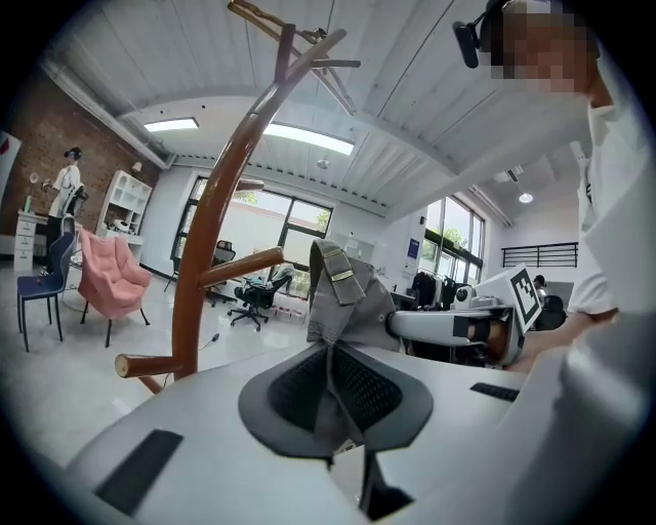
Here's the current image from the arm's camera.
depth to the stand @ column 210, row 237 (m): 0.14
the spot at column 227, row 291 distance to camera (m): 2.65
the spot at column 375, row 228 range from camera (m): 3.43
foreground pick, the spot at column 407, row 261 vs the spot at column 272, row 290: spot at column 272, row 290
